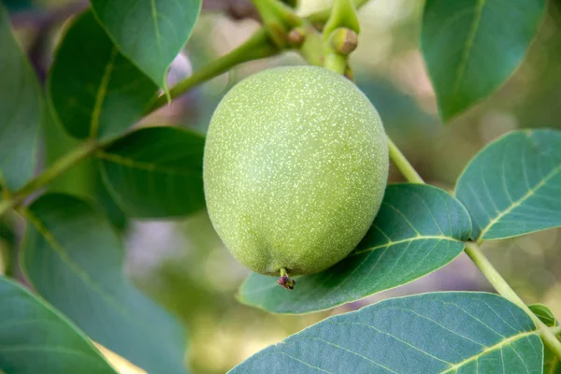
From this vantage point, how far off is the green walnut near column 294, row 169, in inches? No need to be exact.
8 inches
So how far is the green walnut near column 294, row 169 from the spot at column 141, row 200, in inches? No need to be exact.
4 inches
How much more distant from the viewpoint is the spot at column 64, row 70 than the green leaf near column 380, row 253, in inches? No need to be exact.
2 inches
